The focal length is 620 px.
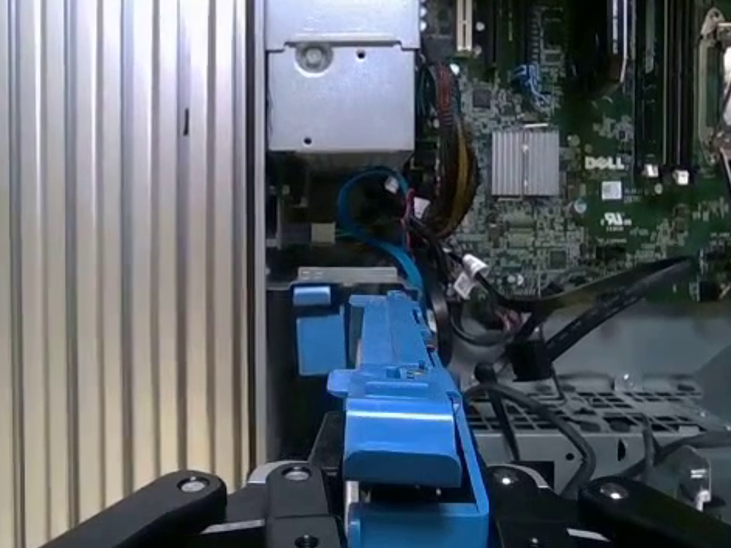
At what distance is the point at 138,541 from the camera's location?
0.094 metres

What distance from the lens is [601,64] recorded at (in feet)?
1.101

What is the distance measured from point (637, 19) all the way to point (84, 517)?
0.503 meters

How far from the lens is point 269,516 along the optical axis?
0.331 feet

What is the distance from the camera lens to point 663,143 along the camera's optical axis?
388 millimetres

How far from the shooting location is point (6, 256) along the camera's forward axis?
1.358 ft

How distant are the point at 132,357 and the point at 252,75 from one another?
0.833 ft

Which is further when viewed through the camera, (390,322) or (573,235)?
(573,235)

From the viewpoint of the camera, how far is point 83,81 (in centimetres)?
41.0

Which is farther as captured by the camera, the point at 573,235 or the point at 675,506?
the point at 573,235

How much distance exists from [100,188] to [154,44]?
10.7cm

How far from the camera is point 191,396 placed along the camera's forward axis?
1.412ft

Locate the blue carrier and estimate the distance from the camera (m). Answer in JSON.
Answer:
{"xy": [393, 440], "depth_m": 0.111}

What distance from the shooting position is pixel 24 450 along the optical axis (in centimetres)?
42.6

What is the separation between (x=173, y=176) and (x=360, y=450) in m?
0.351

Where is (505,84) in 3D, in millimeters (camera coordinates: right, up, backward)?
(91, 123, -398)

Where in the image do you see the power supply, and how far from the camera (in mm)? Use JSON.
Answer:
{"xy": [340, 5], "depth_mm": 251}

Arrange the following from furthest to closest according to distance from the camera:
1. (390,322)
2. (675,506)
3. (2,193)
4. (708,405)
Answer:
(2,193), (708,405), (390,322), (675,506)

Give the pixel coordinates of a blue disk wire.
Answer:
(343, 201)

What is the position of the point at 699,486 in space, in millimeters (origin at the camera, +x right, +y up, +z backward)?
(149, -95, -282)
